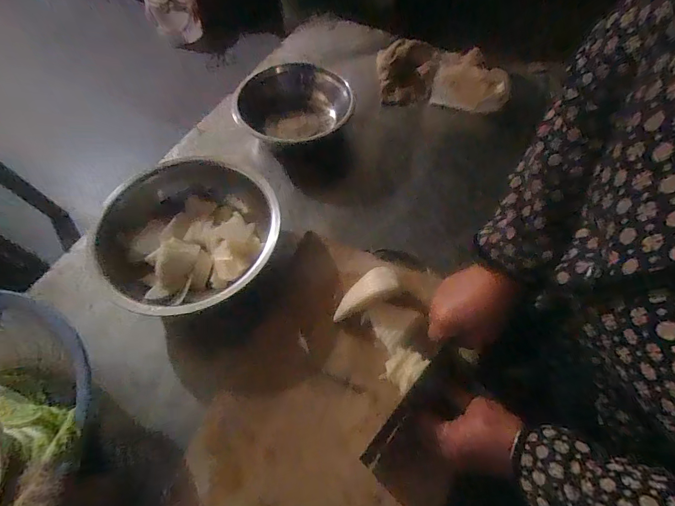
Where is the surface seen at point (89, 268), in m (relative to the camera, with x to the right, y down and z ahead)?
(-0.375, 0.024, 0.556)

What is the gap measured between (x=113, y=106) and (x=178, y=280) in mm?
1274

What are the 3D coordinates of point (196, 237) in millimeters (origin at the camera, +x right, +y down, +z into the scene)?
(-216, -24, 561)

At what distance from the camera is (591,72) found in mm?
293

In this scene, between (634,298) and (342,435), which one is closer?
(634,298)

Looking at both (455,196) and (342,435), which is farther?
(455,196)

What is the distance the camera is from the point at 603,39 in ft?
0.908

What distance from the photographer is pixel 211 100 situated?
1.662m

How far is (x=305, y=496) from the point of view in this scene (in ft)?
1.365

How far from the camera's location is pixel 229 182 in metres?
0.601

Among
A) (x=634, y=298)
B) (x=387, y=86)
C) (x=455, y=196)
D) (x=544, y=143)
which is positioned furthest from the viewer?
(x=387, y=86)

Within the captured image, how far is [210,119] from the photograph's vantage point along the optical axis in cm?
73.5

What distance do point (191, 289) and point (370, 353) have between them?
277mm

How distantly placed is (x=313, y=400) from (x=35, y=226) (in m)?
1.333

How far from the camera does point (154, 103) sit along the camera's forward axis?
1524 mm

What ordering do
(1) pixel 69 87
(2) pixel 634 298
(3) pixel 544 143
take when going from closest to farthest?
(2) pixel 634 298 < (3) pixel 544 143 < (1) pixel 69 87

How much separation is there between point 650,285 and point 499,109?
60.8 centimetres

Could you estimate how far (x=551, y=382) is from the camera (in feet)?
1.332

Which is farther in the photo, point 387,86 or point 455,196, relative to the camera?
point 387,86

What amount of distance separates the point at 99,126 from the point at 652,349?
1.769m

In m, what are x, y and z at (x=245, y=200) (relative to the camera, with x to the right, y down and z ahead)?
(-0.153, -0.089, 0.608)

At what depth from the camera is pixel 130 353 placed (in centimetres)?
50.7

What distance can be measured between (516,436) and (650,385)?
7.04 inches
